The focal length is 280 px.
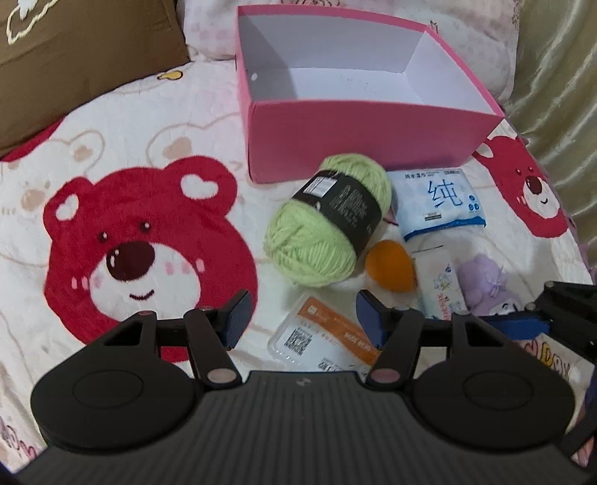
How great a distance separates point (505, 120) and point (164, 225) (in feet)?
1.892

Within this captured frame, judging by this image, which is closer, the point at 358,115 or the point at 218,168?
the point at 358,115

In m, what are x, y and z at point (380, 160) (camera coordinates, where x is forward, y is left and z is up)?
(0.277, -0.082, 0.073)

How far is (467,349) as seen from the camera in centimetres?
6.3

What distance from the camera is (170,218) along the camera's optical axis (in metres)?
0.244

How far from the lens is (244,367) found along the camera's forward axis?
0.631 ft

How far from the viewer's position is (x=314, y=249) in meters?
0.193

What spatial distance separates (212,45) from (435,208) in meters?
0.367

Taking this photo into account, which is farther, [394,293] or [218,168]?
[218,168]

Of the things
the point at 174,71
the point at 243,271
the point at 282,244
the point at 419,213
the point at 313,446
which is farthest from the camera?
the point at 174,71

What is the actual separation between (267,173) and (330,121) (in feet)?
0.272

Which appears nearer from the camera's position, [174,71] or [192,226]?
[192,226]

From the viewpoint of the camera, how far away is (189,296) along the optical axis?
21.7cm

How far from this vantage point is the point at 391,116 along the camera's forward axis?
214 mm

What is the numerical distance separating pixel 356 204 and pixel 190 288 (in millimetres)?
152

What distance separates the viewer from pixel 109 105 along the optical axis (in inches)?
11.29

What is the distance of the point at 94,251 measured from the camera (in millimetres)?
216

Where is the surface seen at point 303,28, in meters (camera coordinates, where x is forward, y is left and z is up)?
(0.296, -0.003, 0.264)

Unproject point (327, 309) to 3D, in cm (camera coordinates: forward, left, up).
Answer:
(20.1, -1.9, -5.9)

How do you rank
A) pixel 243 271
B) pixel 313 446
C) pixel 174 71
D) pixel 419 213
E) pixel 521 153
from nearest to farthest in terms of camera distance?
pixel 313 446, pixel 243 271, pixel 419 213, pixel 174 71, pixel 521 153

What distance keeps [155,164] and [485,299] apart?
36.6cm

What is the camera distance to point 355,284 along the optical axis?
0.797 feet

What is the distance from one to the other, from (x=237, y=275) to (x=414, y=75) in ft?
1.300
